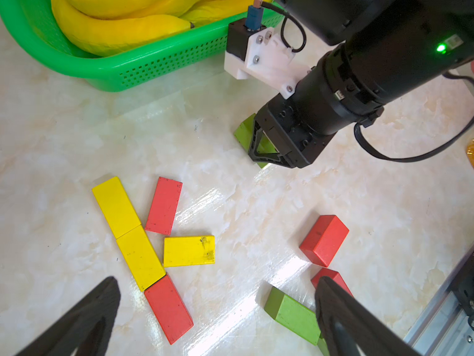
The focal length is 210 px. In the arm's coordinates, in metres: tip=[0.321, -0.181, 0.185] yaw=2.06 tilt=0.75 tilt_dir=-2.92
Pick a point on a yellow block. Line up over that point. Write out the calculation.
Yellow block: at (188, 250)
Going straight down, the gripper lands at: (187, 248)
Error right in the picture ≈ 0.001 m
Error up in the picture ≈ -0.003 m
Picture right, in the arm's axes = (cos(yaw), sin(yaw)) = (cos(2.06), sin(2.06)) = (-0.470, 0.883)
Picture up, in the arm's axes = (-sin(yaw), cos(yaw)) = (-0.883, -0.470)
Move = error right × picture right + error up × picture up = 0.001 × (-0.470, 0.883) + (-0.003) × (-0.883, -0.470) = (0.002, 0.002) m
New position = tip + move = (0.321, -0.181) + (0.002, 0.002) = (0.323, -0.179) m
Length of the move = √(0.002² + 0.002²) = 0.003 m
Lined up already (within 0.02 m)? 0.003 < 0.02, so yes
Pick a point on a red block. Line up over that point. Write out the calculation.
Red block: at (163, 206)
Going straight down, the gripper lands at: (187, 248)
Error right in the picture ≈ -0.030 m
Error up in the picture ≈ 0.046 m
Picture right, in the arm's axes = (cos(yaw), sin(yaw)) = (cos(2.06), sin(2.06)) = (-0.470, 0.883)
Picture up, in the arm's axes = (-sin(yaw), cos(yaw)) = (-0.883, -0.470)
Move = error right × picture right + error up × picture up = -0.030 × (-0.470, 0.883) + 0.046 × (-0.883, -0.470) = (-0.027, -0.048) m
New position = tip + move = (0.321, -0.181) + (-0.027, -0.048) = (0.294, -0.229) m
Length of the move = √((-0.027)² + (-0.048)²) = 0.055 m
Lined up already (within 0.02 m)? 0.055 ≥ 0.02, so no
